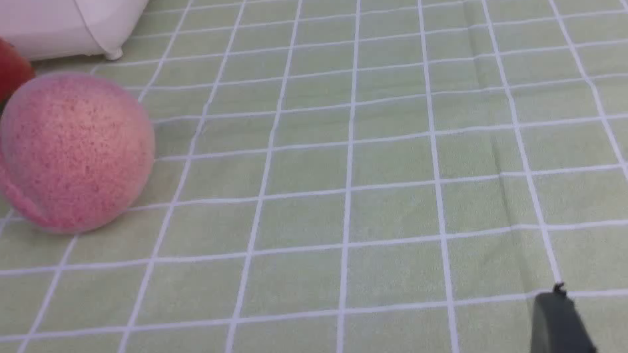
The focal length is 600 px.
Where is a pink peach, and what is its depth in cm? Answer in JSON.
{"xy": [71, 141], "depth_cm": 28.1}
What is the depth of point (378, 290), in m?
0.270
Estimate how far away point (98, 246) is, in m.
0.312
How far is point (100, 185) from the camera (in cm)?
29.1
